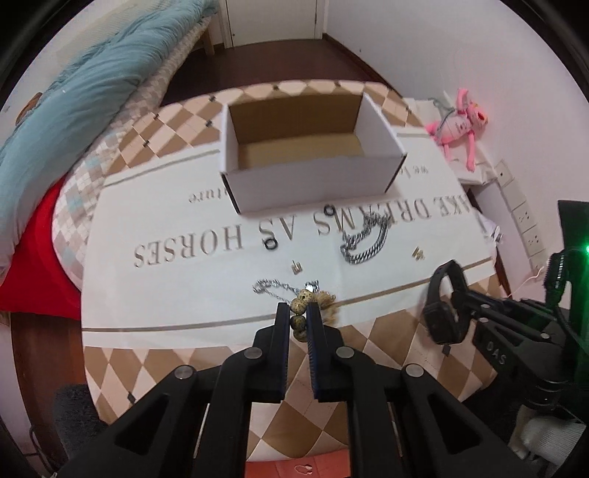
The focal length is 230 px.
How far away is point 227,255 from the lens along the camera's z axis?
228mm

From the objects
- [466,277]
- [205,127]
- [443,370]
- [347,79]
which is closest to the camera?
[443,370]

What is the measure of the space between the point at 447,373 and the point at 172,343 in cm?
29.7

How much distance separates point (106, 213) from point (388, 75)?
146.8 cm

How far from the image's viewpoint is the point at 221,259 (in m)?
0.226

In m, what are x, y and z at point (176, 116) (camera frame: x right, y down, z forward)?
(-0.221, -0.248, 0.320)

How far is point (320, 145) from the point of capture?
281 mm

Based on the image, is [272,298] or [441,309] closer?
[441,309]

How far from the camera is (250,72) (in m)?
1.134

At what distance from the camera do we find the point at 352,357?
0.234 ft

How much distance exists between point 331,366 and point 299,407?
0.149 m

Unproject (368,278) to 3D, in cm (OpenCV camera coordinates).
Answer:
(7.4, 2.9, 22.1)

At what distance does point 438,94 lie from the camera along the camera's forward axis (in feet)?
2.187

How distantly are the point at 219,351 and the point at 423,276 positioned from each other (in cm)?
22.6

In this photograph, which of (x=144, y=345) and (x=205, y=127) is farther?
(x=205, y=127)

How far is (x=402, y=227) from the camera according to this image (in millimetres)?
242

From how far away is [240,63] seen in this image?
120.6 cm

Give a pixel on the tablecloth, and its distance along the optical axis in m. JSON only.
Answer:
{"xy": [165, 228], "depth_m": 0.239}
